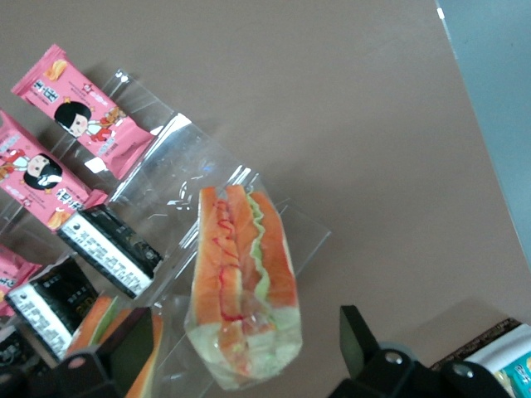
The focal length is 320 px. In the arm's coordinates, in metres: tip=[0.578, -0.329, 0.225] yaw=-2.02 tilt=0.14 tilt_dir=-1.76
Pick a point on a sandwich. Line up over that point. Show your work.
Sandwich: pixel (243, 286)
Where the gripper would land: (249, 309)
Gap right in the picture ≈ -0.003 m
Gap up in the picture ≈ 0.013 m
Picture right, in the arm's axes = (cos(yaw), sin(yaw)) = (cos(-2.02), sin(-2.02)) = (-0.434, -0.901)
Picture up, in the arm's axes = (-sin(yaw), cos(yaw)) = (0.901, -0.434)
Move = gap right × picture right + gap up × picture up = -0.003 × (-0.434, -0.901) + 0.013 × (0.901, -0.434) = (0.013, -0.003) m
Goal = tip + move = (0.578, -0.329) + (0.013, -0.003) = (0.591, -0.332) m
Length of the move = √(0.013² + (-0.003)²) = 0.013 m
Lined up before moving (within 0.02 m)? 0.013 < 0.02, so yes
